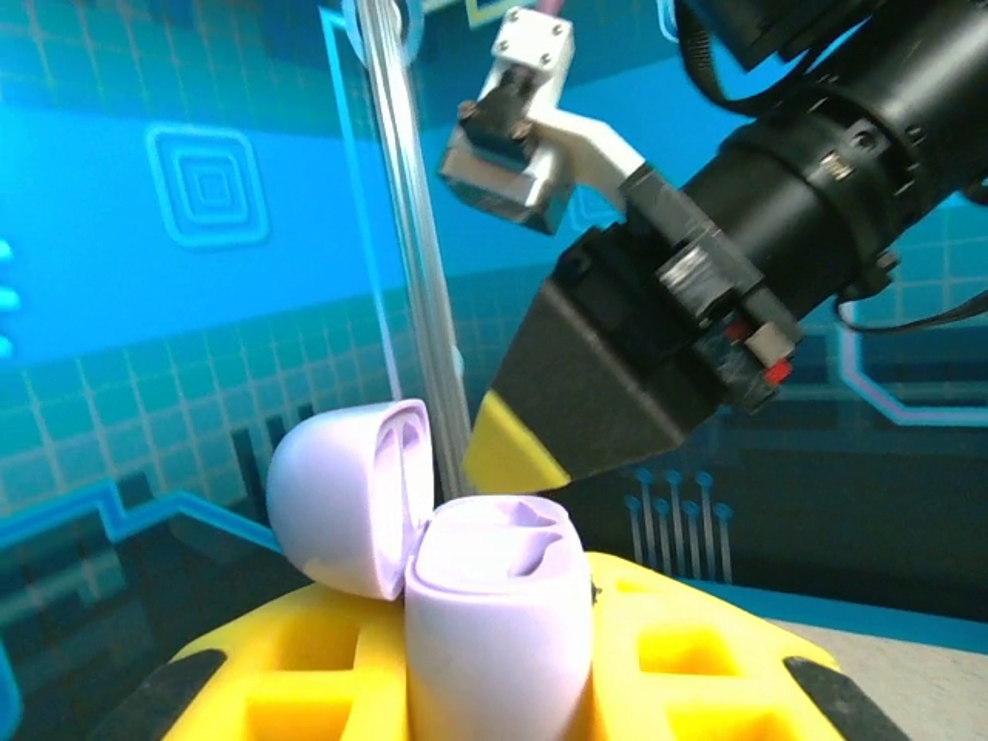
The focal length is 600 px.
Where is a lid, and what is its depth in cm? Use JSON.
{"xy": [351, 474], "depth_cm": 6.5}
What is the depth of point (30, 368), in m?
0.46
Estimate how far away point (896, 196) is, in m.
0.16
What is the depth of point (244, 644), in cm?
6.5
